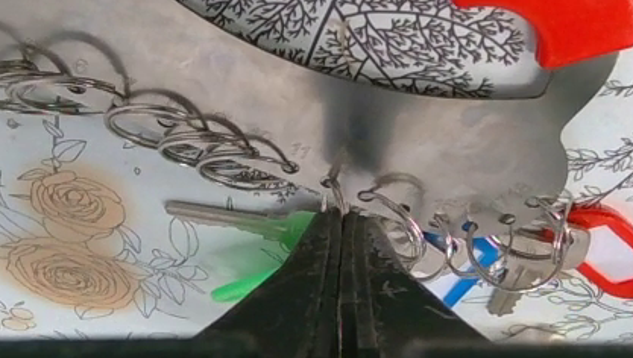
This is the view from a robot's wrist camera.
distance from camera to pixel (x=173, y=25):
133 mm
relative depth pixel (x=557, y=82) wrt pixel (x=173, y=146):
-27 mm
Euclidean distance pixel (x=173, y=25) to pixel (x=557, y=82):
80 mm
